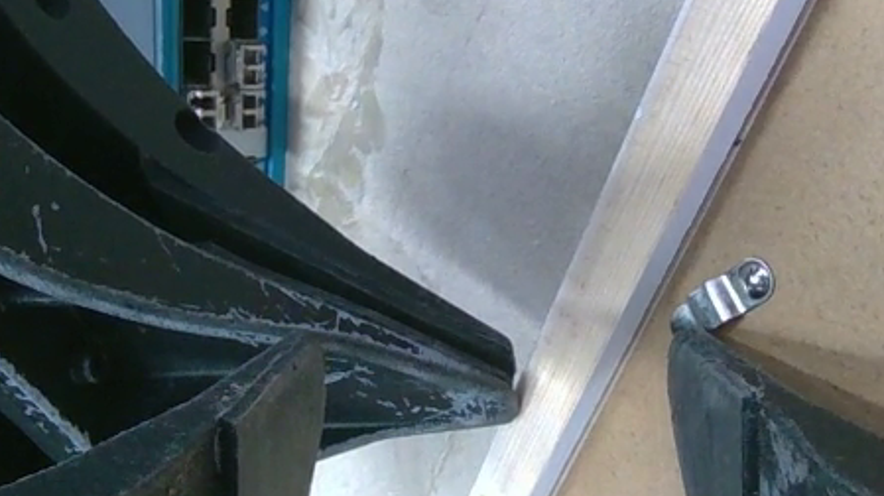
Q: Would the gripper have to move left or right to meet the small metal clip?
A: With the gripper as reference, the small metal clip sits to the right.
